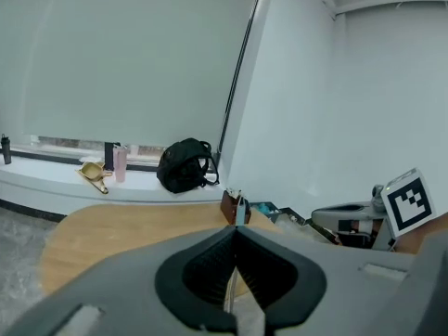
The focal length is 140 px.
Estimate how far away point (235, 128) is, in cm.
107.7
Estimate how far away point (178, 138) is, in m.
1.073
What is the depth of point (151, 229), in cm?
48.8
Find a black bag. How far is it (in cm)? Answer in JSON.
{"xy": [180, 172], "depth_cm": 86.9}
